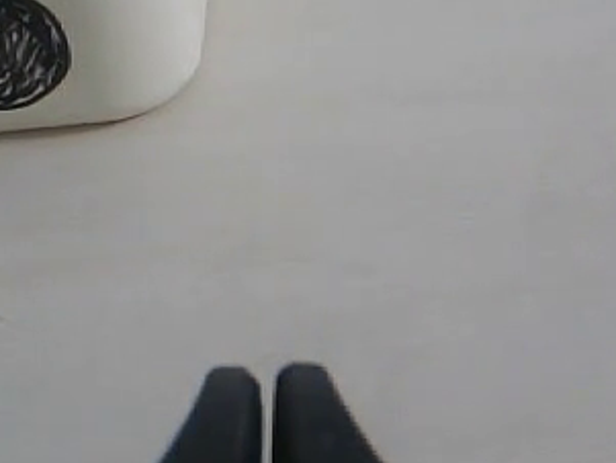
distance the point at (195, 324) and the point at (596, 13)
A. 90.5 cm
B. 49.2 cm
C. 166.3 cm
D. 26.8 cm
D. 26.8 cm
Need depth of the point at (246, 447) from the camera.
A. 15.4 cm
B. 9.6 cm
B. 9.6 cm
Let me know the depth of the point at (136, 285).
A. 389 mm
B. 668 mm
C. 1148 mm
A. 389 mm
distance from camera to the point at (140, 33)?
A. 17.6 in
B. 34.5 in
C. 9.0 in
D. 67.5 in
A. 17.6 in
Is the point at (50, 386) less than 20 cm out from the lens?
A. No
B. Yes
A. No
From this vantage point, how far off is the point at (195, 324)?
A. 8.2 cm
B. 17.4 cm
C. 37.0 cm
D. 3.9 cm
C. 37.0 cm
